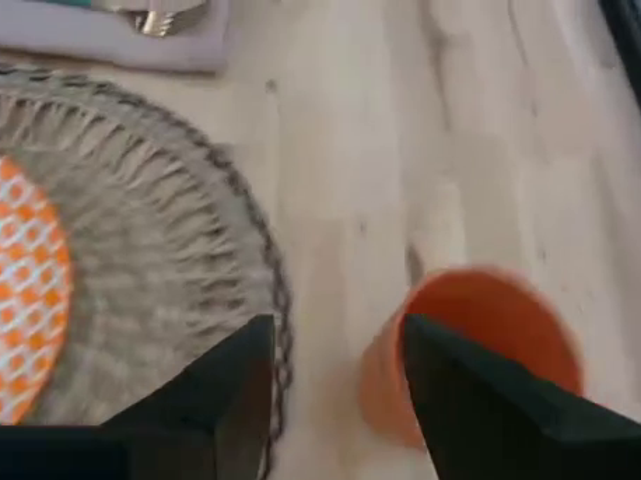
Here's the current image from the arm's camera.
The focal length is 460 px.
[INFO] the beige cloth napkin at (20, 25) left-right relation to gripper: Left
[INFO] the beige cloth napkin at (20, 25) depth value: 33 centimeters
[INFO] EE vertical move in image to aim at the beige cloth napkin at (20, 25): Up
